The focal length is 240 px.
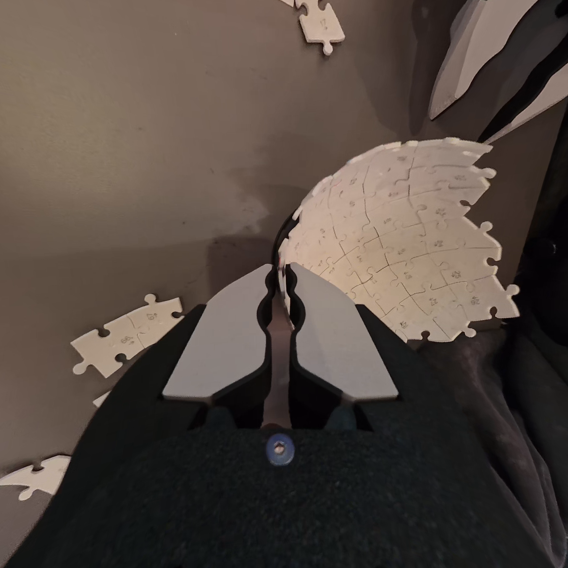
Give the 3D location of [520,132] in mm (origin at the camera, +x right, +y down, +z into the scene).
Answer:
(243, -155, 244)

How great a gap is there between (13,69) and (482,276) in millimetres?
249

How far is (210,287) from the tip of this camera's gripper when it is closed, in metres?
0.05

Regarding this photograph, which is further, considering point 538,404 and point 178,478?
point 538,404

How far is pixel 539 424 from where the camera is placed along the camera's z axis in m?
0.25

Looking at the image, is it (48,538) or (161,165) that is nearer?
(48,538)

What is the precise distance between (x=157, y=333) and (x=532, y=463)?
1.055ft

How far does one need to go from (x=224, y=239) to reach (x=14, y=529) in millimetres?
221

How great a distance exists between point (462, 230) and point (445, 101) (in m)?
0.09

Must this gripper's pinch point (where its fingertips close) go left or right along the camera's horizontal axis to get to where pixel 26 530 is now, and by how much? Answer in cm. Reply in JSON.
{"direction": "left", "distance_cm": 16.1}

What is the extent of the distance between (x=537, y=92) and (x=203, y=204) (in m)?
0.21

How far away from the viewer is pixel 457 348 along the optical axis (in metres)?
0.26

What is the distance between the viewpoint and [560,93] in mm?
143

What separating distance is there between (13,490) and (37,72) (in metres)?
0.22

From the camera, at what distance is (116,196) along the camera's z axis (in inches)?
4.87

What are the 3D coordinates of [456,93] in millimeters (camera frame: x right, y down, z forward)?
(109, -120, 150)

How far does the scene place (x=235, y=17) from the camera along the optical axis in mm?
124

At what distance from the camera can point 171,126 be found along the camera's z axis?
0.411 ft

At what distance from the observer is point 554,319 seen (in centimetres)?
32.5

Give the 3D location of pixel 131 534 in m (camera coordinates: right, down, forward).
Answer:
(-0.025, 0.041, 0.039)

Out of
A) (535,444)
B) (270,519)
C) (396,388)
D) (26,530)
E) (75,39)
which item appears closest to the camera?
(270,519)

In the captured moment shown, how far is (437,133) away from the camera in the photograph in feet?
0.66

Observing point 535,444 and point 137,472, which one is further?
point 535,444

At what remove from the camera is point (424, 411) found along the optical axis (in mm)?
60

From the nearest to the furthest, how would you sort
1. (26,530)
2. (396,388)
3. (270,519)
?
(270,519), (396,388), (26,530)

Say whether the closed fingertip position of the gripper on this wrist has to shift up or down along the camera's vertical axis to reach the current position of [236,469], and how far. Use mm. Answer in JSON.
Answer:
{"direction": "down", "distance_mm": 46}

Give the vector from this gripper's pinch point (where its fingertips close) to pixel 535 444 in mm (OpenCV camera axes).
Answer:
(264, 177, 106)
